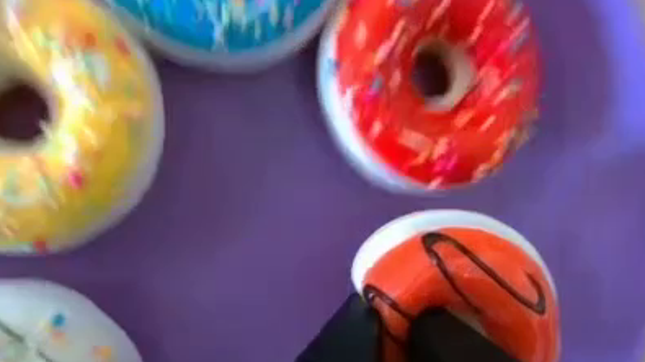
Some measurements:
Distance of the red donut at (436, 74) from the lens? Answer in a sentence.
The red donut at (436, 74) sits 12.6 cm from the camera.

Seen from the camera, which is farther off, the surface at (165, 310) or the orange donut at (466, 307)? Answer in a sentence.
Of the surface at (165, 310) and the orange donut at (466, 307), the camera is farther from the surface at (165, 310).

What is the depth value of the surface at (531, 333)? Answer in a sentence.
The scene depth at the surface at (531, 333) is 9.8 cm.

